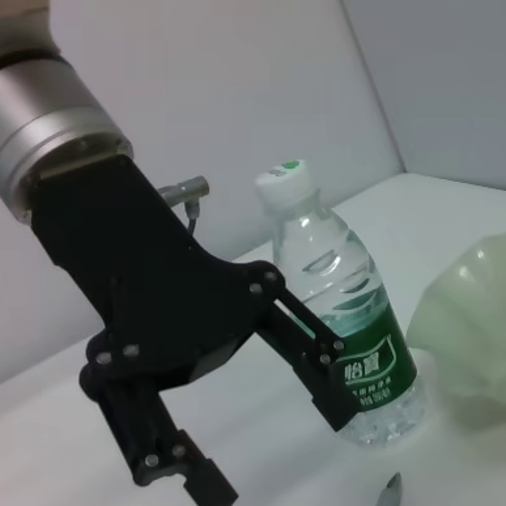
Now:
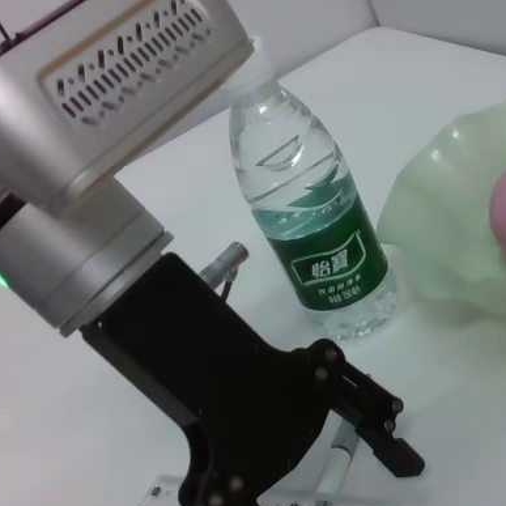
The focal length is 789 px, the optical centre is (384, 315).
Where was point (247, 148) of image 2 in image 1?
[290, 258]
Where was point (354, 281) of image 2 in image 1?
[385, 384]
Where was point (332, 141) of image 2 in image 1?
[367, 253]
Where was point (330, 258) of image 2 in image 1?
[362, 360]
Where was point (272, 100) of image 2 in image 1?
[313, 214]
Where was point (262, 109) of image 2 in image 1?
[304, 222]
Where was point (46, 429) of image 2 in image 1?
out of view
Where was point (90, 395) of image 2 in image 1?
[123, 501]
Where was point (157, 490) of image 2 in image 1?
out of view
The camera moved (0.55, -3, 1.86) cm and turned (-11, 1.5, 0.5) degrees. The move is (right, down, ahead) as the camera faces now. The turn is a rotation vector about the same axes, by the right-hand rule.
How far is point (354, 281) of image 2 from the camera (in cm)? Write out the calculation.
In image 1: (385, 384)
Lens distortion: small
Without the rotation = (385, 384) rotated by (11, -1.5, -0.5) degrees = (364, 232)
Shift in y = 232 - 281 = -49 px
Pixels from centre = 232 - 315 = -83 px
Depth = (focal length * move down - pixels from centre * move ahead) / shift = (789 * (-3) - (-83) * 1.86) / (-49) = (-2367 - (-154.38)) / (-49) = -2212.62 / (-49) = 45.2 cm
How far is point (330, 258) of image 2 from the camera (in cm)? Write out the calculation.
In image 1: (362, 360)
Lens distortion: small
Without the rotation = (362, 360) rotated by (11, -1.5, -0.5) degrees = (341, 208)
Shift in y = 208 - 258 = -50 px
Pixels from centre = 208 - 315 = -107 px
Depth = (focal length * move down - pixels from centre * move ahead) / shift = (789 * (-3) - (-107) * 1.86) / (-50) = (-2367 - (-199.02)) / (-50) = -2167.98 / (-50) = 43.4 cm
